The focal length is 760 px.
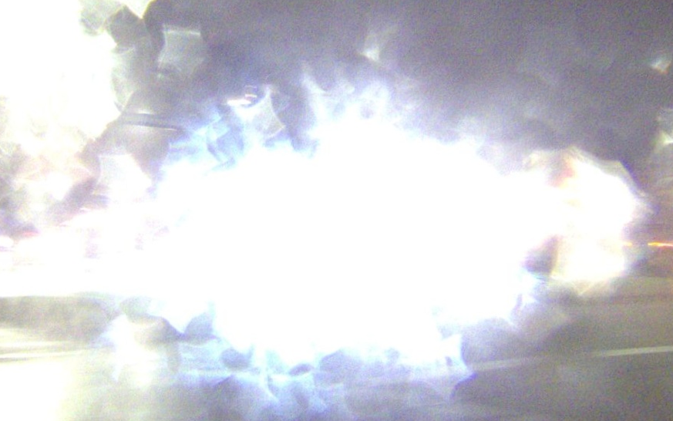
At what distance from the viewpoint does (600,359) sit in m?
8.54

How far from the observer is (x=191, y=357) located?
24.4 ft

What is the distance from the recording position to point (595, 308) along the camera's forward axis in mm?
13113

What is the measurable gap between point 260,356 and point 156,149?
5547mm

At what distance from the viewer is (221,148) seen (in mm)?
71984

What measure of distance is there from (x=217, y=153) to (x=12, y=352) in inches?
2536

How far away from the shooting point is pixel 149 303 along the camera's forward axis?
10405mm

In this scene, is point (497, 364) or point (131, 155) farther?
point (131, 155)

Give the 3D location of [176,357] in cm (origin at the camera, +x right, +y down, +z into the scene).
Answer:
(-162, 143, 750)

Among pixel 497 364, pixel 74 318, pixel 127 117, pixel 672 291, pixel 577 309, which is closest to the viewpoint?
pixel 497 364

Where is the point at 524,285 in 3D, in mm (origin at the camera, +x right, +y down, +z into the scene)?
(3309, 1325, 14739)

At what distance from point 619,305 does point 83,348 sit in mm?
9928

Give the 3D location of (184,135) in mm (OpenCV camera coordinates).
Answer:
(-2568, -1226, 12597)

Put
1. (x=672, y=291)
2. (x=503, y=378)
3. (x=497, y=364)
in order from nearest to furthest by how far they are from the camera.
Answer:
(x=503, y=378)
(x=497, y=364)
(x=672, y=291)

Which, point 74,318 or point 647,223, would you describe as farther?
point 647,223

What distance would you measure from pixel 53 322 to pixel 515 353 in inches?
221

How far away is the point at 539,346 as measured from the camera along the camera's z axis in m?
9.04

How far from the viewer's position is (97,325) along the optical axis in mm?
9146

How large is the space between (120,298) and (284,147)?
6718cm

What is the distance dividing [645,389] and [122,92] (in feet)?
27.3

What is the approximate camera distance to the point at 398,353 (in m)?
8.30

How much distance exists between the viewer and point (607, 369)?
7.95m

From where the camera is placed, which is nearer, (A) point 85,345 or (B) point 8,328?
(A) point 85,345
